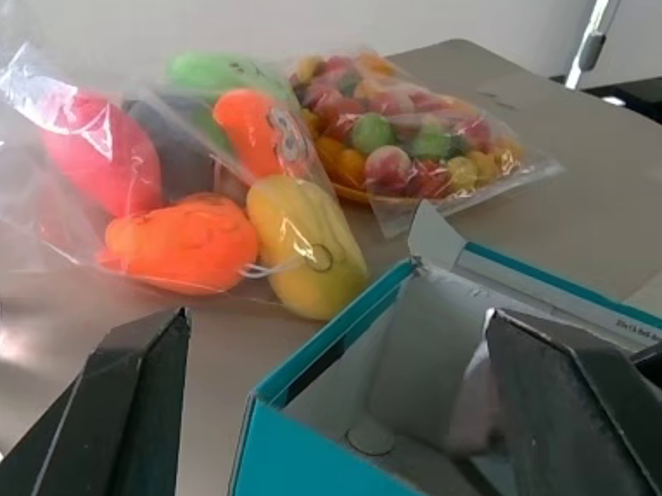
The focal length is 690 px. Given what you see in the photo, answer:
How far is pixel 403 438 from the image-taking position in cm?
31.7

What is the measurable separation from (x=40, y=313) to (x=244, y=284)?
0.115m

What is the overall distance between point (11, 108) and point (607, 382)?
375 mm

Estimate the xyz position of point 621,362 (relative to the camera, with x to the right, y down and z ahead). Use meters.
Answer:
(0.033, 0.013, 0.078)

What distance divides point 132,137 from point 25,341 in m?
0.123

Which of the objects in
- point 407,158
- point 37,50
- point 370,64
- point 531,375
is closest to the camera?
point 531,375

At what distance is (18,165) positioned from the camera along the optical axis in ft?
1.219

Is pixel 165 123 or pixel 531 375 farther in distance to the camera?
pixel 165 123

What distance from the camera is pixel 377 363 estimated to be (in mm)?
310

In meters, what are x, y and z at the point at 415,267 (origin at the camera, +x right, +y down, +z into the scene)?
(0.036, 0.009, 0.300)

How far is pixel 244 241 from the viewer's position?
371 millimetres

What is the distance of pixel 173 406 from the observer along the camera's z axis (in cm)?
8.6

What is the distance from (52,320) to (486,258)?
0.230 meters

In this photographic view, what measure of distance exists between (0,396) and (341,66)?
1.224 ft

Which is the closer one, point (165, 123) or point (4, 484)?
point (4, 484)

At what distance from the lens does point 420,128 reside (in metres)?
0.510

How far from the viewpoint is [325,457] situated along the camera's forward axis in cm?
19.5

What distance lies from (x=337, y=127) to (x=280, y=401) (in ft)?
1.051

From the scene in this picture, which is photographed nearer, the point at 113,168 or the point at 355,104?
the point at 113,168

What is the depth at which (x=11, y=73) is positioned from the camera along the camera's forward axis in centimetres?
37.4

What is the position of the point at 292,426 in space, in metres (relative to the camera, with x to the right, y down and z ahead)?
(-0.011, 0.053, 0.198)

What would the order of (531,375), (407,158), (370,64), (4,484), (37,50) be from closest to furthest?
(4,484)
(531,375)
(37,50)
(407,158)
(370,64)

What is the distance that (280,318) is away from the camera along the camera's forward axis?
388 millimetres
